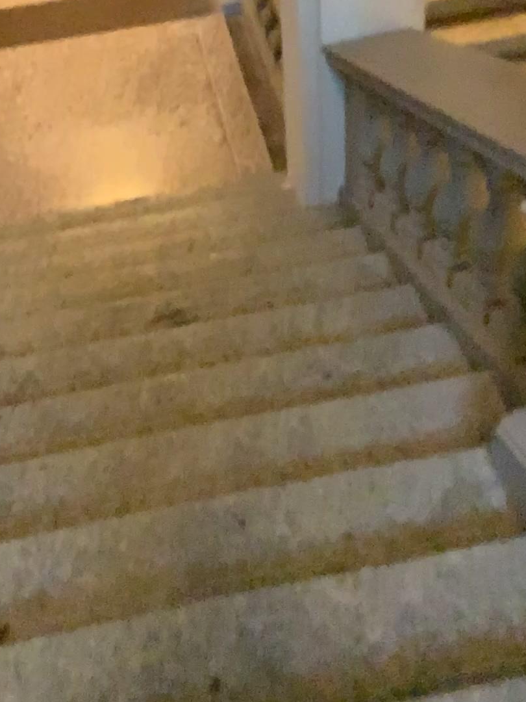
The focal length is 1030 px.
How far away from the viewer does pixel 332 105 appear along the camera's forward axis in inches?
161

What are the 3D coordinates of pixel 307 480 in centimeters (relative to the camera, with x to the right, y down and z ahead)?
(11, 31, 258)

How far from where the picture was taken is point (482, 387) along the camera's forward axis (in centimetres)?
281

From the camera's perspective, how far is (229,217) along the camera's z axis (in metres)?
4.75

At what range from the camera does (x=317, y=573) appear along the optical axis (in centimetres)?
224

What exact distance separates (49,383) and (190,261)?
113 centimetres

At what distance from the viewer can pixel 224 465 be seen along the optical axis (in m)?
2.72

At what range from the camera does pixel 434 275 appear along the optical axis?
11.6ft

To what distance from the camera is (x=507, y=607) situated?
6.74 ft

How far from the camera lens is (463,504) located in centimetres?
238

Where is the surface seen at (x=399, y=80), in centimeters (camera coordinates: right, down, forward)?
(42, -82, 307)

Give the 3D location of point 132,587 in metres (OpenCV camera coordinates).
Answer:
(-0.29, 0.51, 2.31)

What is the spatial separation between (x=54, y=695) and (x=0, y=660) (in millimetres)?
166

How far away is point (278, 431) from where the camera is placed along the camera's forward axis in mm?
2842
